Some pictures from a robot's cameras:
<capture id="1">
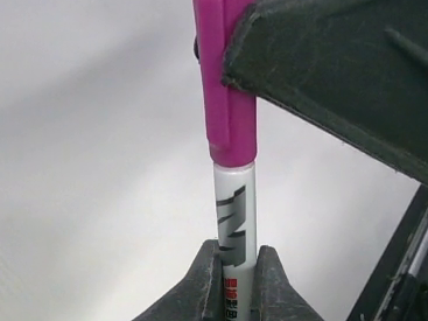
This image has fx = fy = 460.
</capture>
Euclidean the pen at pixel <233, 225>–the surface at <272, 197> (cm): 30
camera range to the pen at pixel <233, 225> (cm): 11
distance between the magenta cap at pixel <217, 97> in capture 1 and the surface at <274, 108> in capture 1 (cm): 39
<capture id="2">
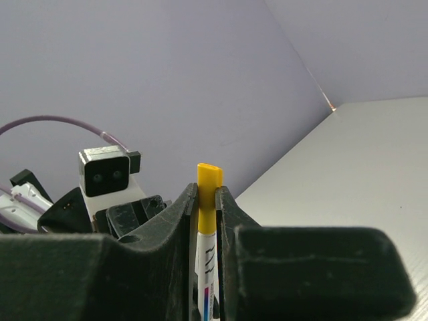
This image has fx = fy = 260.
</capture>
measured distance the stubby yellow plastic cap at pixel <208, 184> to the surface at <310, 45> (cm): 79
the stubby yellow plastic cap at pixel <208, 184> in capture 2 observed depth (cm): 15
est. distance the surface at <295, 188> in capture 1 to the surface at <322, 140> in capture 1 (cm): 8
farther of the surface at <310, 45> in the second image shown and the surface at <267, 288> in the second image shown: surface at <310, 45> in the second image shown
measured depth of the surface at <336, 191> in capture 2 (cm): 55
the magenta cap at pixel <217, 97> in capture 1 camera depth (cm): 9
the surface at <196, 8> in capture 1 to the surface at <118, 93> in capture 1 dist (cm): 31
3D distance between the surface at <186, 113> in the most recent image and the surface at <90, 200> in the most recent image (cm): 56
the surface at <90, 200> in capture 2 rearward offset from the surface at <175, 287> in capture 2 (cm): 18
